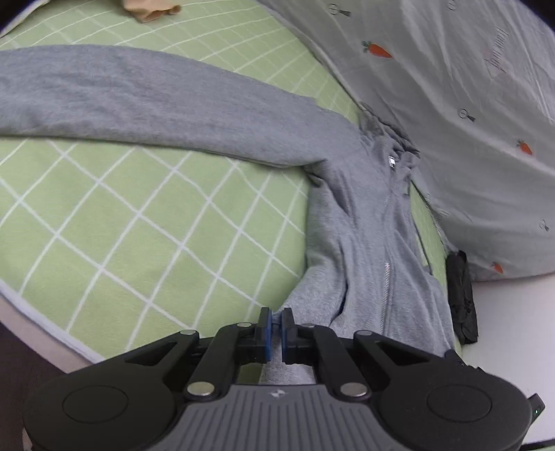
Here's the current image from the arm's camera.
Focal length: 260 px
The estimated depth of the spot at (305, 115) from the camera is 33.7cm.
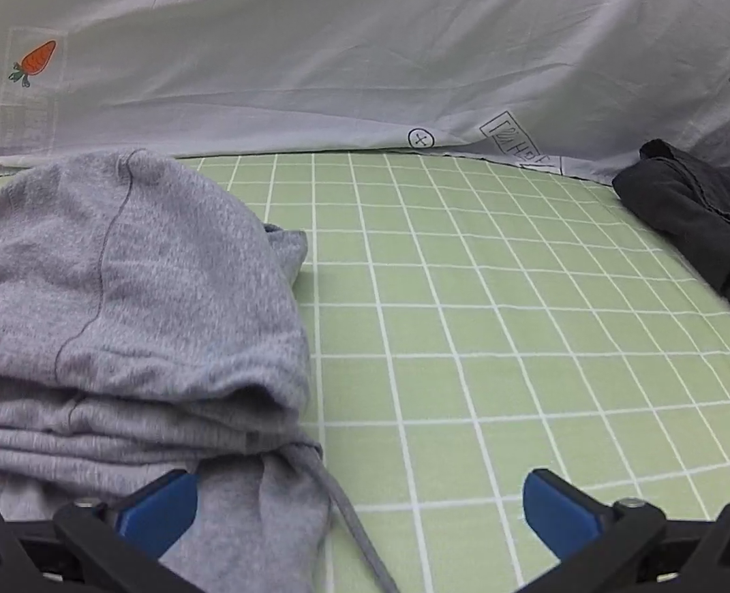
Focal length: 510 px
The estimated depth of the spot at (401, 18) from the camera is 48.5cm.
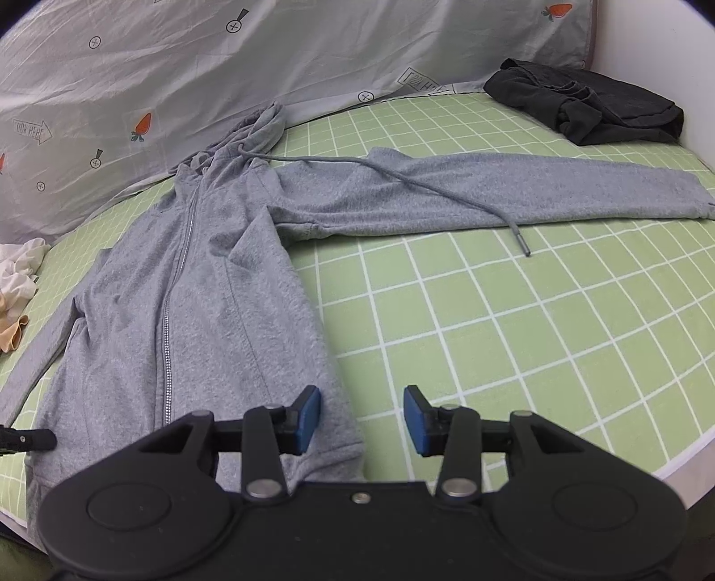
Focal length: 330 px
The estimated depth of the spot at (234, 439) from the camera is 8.4cm.
